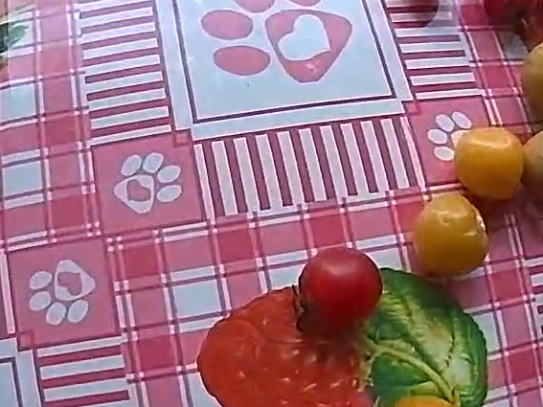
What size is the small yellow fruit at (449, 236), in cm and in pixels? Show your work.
Physical size ≈ 2.3 cm
Endpoints: (449, 193), (449, 275)
Size in pixels = 275 - 193 = 82 px
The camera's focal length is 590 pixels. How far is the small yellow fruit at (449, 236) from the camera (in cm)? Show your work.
Distance = focal length * physical size / size in pixels = 590 * 2.3 / 82 = 16.5 cm
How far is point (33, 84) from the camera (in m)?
0.176
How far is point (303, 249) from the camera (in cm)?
17.0
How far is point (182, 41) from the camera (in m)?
0.181
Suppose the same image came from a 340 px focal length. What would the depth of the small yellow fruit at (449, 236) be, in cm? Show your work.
Distance = focal length * physical size / size in pixels = 340 * 2.3 / 82 = 9.5 cm
